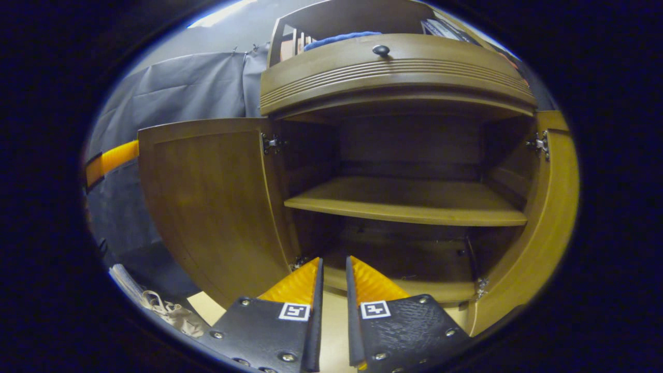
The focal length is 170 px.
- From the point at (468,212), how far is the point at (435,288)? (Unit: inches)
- Estimated: 11.5 in.
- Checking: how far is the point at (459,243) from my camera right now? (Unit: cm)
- Around 48.7 cm.
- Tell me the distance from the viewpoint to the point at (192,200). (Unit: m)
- Its depth is about 0.188 m.
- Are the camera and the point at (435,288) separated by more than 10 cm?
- Yes.
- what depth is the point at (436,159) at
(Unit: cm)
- That's 42.0 cm.
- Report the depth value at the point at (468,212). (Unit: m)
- 0.201 m.
